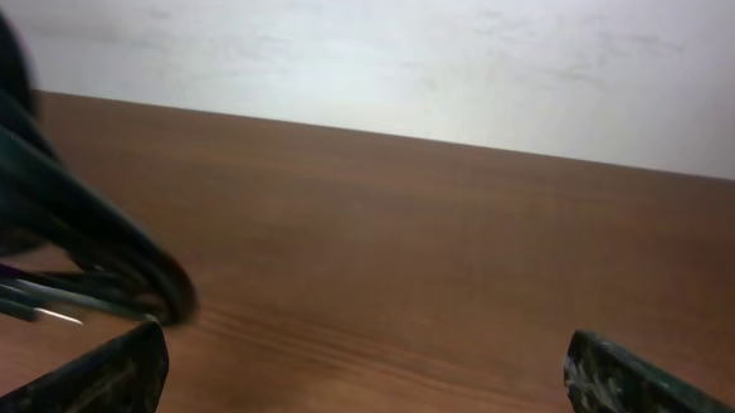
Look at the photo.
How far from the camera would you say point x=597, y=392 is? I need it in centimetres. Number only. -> 8.3
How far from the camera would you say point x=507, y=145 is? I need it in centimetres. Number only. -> 65.4
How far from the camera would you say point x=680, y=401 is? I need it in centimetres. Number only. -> 6.2
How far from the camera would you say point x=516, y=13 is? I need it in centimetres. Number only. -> 53.1
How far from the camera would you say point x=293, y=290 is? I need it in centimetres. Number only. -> 45.1
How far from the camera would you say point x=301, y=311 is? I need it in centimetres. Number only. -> 42.9
